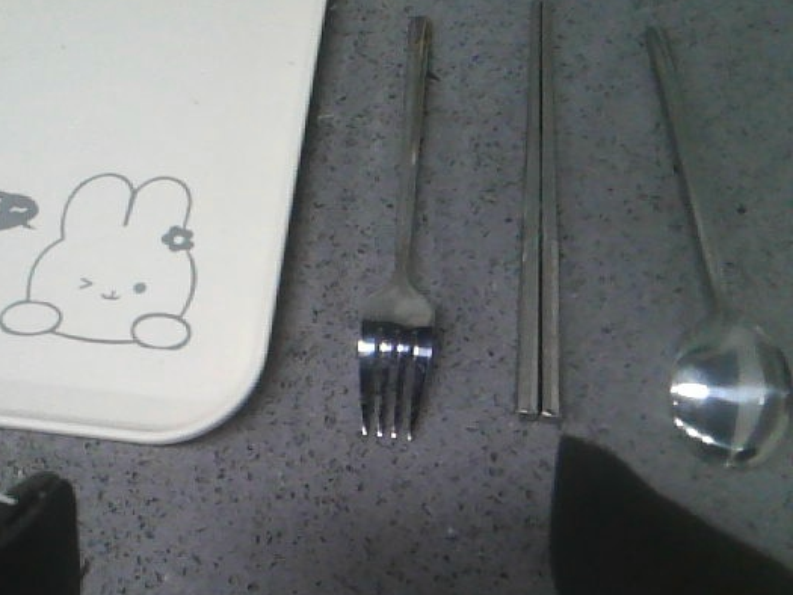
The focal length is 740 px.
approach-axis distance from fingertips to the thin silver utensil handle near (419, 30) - 24.1 cm.
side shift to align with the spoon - Right: 13.3 cm.
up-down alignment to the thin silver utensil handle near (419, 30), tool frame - Up: 7.3 cm.
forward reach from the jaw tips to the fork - 13.4 cm.
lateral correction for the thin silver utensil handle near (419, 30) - Right.
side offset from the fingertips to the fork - Right: 2.6 cm.
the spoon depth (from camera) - 24.1 cm.
